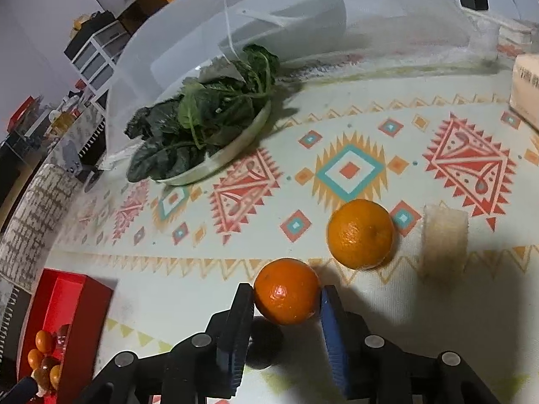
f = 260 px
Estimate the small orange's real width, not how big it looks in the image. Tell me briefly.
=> Around 1.2 in across.
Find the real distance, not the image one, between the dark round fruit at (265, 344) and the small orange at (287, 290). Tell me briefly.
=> Around 1.3 in.
